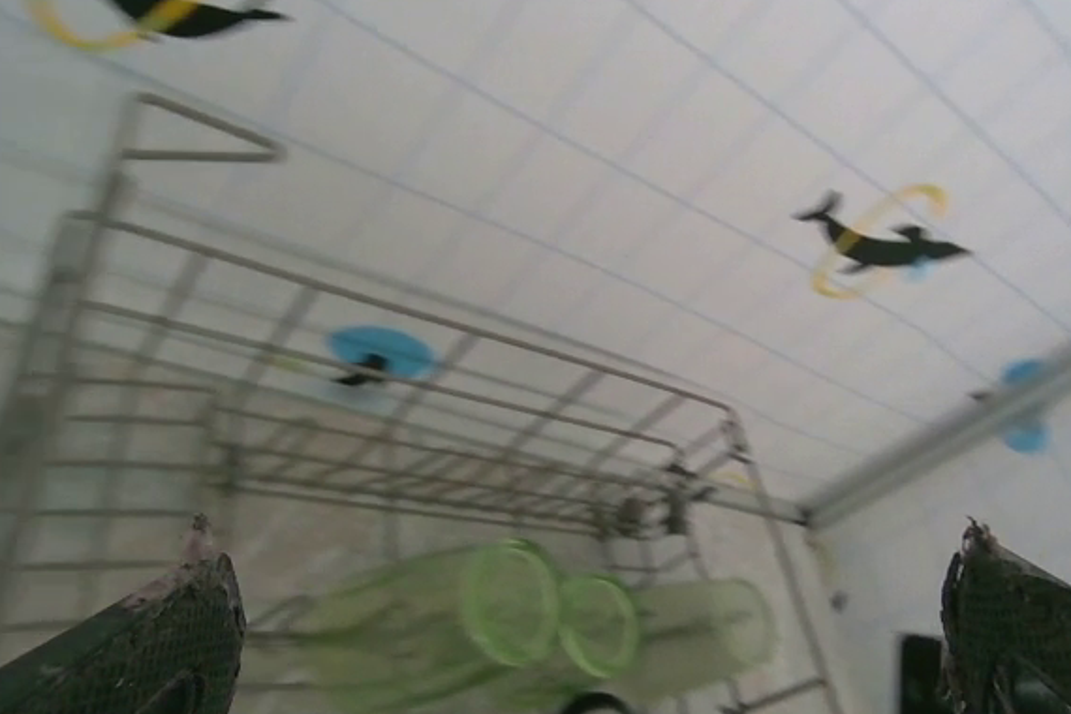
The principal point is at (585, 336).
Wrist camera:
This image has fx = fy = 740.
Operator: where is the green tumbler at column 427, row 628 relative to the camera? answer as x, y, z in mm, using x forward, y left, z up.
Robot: (355, 77, -141)
